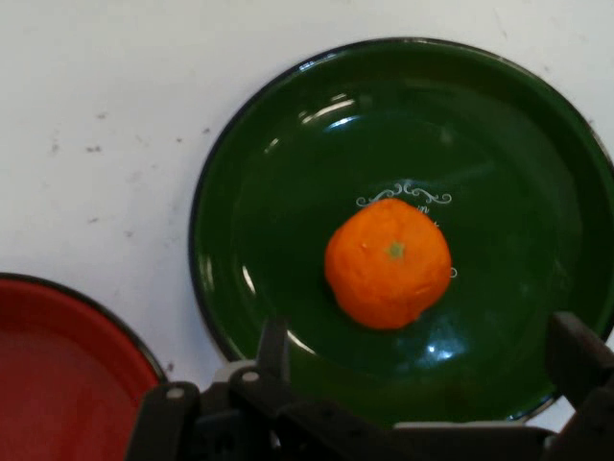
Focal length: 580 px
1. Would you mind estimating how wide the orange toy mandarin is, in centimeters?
6.3
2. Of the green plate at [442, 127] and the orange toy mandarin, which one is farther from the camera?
green plate
